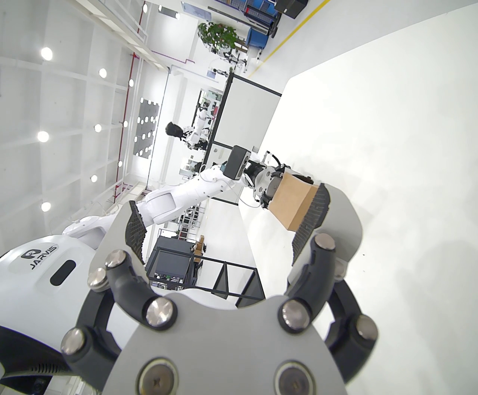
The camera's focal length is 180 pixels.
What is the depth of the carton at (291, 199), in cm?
30.0
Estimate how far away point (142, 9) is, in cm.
472.5
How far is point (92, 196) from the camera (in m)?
5.44
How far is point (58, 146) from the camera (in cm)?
402.5
